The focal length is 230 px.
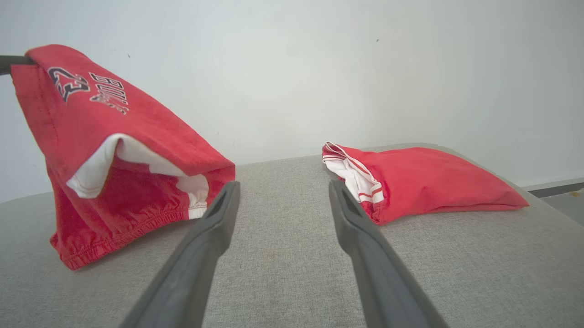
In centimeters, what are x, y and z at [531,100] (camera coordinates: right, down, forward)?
(63.8, -21.3, 56.6)

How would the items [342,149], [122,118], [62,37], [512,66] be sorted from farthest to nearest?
[512,66], [62,37], [342,149], [122,118]

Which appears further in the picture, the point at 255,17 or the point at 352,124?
the point at 352,124

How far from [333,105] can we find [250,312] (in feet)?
1.648

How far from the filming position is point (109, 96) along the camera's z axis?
0.200 metres

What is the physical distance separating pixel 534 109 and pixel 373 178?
65.5 centimetres

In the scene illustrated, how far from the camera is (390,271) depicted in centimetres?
6.6

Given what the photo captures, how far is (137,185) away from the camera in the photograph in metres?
0.244

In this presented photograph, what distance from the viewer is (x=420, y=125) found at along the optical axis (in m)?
0.592

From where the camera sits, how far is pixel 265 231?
0.263m

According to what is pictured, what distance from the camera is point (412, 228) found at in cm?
24.5

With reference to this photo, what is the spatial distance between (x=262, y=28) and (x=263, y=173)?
1.089 ft

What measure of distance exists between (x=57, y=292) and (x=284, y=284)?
0.242 metres

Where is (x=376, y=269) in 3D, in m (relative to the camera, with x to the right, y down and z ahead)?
(0.025, 0.028, 0.068)

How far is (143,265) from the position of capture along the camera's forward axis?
0.237 meters

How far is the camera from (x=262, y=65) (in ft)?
1.701

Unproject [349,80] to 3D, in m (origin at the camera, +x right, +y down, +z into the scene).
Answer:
(0.137, -0.242, 0.540)

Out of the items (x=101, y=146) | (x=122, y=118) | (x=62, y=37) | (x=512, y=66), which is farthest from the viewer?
(x=512, y=66)

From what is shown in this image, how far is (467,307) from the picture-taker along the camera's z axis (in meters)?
0.171

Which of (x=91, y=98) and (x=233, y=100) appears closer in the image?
(x=91, y=98)

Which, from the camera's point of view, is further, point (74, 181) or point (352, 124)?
point (352, 124)

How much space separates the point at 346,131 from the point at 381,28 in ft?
0.786

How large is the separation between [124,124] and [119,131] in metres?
0.015
